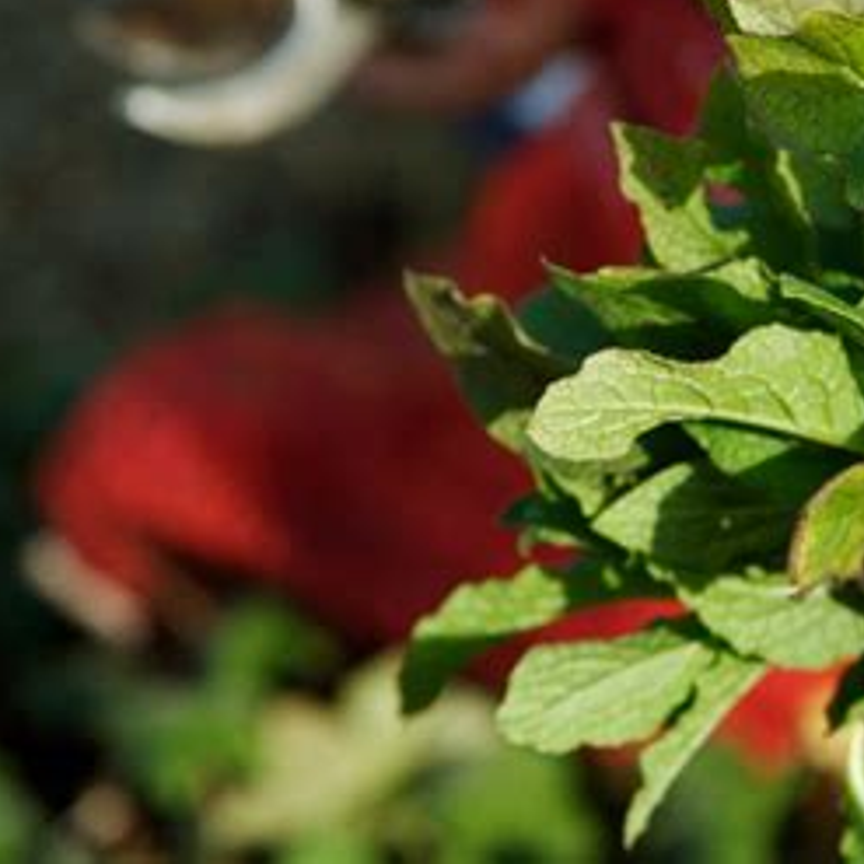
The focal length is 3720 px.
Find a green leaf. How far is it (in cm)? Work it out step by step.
Location: (708, 397)
Endpoints: (536, 411), (855, 386)
Span in pixels = √((855 - 536)² + (411 - 386)²) = 320 px
Physical span ≈ 4.6 cm
Depth = focal length × physical span / span in pixels = 3720 × 4.6 / 320 = 53.5 cm
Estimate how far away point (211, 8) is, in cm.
94.3
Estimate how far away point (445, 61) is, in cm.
96.8
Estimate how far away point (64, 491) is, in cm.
105.0
